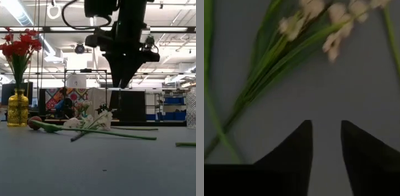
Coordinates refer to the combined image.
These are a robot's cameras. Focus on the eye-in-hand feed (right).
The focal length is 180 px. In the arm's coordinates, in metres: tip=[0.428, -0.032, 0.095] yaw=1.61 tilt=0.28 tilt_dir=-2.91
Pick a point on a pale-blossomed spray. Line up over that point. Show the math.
Pale-blossomed spray: pixel (338, 14)
Spot straight below the gripper: (324, 105)
Gap right in the picture ≈ 0.012 m
Gap up in the picture ≈ 0.093 m
Picture right, in the arm's axes = (cos(yaw), sin(yaw)) = (cos(1.61), sin(1.61)) = (-0.039, 0.999)
Picture up, in the arm's axes = (-sin(yaw), cos(yaw)) = (-0.999, -0.039)
Move = gap right · picture right + gap up · picture up = 0.012 · (-0.039, 0.999) + 0.093 · (-0.999, -0.039) = (-0.093, 0.008) m
Goal = tip + move = (0.428, -0.032) + (-0.093, 0.008) = (0.335, -0.024) m
Length of the move = √((-0.093)² + 0.008²) = 0.093 m
Lined up before moving (within 0.02 m)? 0.093 ≥ 0.02, so no
